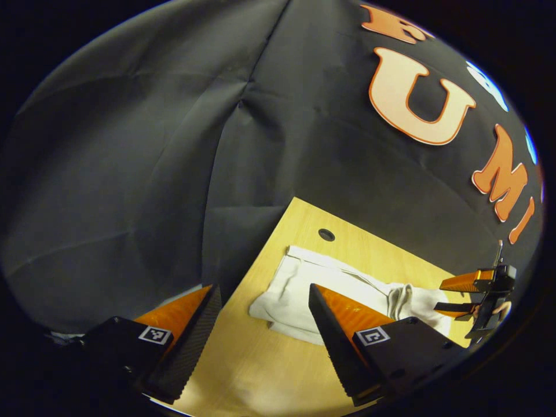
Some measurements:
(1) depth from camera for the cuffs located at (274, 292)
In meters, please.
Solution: The cuffs located at (274, 292) sits about 0.302m away.
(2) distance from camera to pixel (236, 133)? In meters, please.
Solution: Roughly 0.436m from the viewpoint.
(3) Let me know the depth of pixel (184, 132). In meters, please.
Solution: I'd say 0.319m.
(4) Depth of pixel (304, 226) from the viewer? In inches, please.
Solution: Looks like 21.6in.
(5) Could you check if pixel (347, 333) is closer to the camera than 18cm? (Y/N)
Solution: Y
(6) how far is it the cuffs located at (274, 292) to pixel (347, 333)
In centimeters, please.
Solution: ~25.2cm
